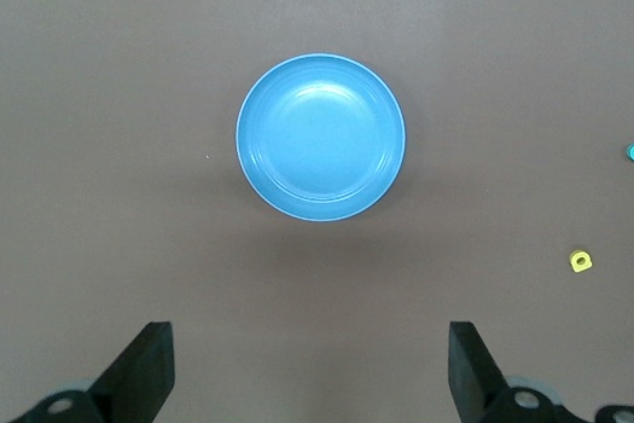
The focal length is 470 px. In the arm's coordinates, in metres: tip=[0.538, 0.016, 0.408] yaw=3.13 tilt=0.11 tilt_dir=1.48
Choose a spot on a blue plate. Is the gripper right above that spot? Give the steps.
Blue plate: at (320, 126)
Going straight down, the gripper lands at: (336, 141)
Error right in the picture ~ -0.018 m
Error up in the picture ~ 0.018 m
Picture right, in the arm's axes = (cos(yaw), sin(yaw)) = (cos(3.13), sin(3.13)) = (-1.000, 0.012)
Picture up, in the arm's axes = (-sin(yaw), cos(yaw)) = (-0.012, -1.000)
Move = error right * picture right + error up * picture up = -0.018 * (-1.000, 0.012) + 0.018 * (-0.012, -1.000) = (0.018, -0.018) m
Goal = tip + move = (0.538, 0.016) + (0.018, -0.018) = (0.556, -0.002) m
Distance to move = sqrt(0.018**2 + (-0.018)**2) = 0.025 m
Lined up (within 0.02 m)? 0.025 >= 0.02, so no
